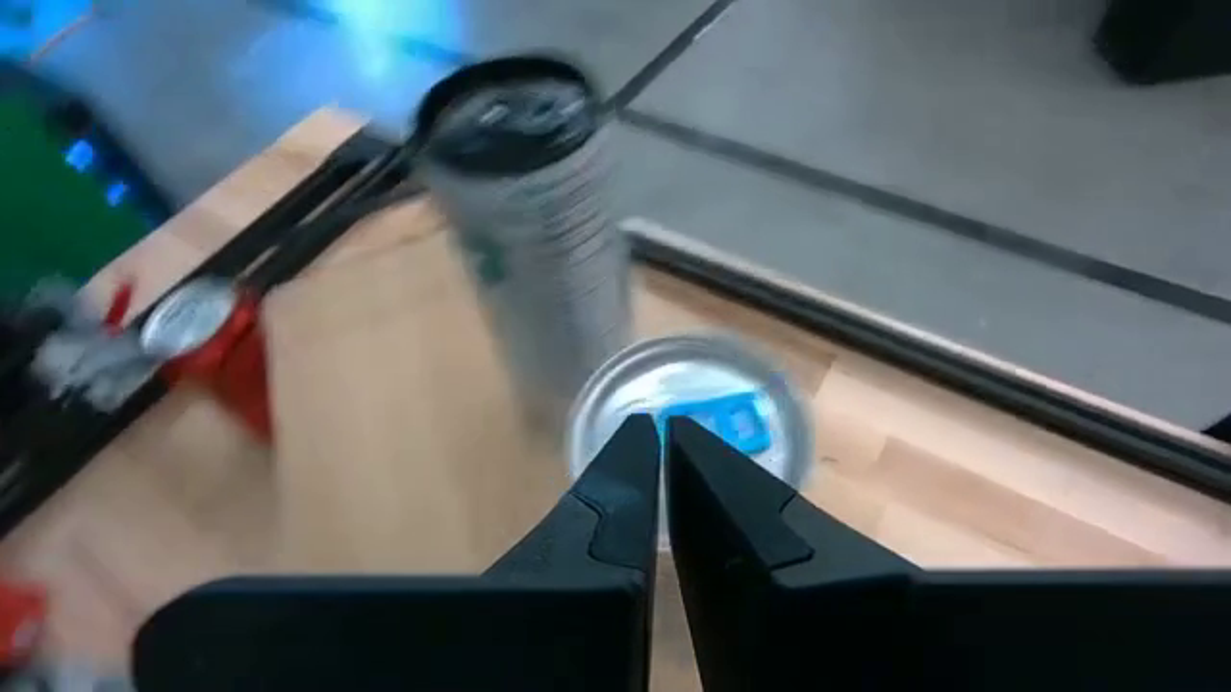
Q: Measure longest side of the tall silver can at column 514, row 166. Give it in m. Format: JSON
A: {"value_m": 0.122}
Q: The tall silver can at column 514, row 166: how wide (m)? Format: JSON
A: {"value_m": 0.044}
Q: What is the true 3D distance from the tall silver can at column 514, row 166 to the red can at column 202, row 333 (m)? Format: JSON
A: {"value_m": 0.317}
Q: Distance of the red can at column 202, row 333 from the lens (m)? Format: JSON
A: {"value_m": 0.380}
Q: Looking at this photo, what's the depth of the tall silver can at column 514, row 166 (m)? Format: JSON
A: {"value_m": 0.160}
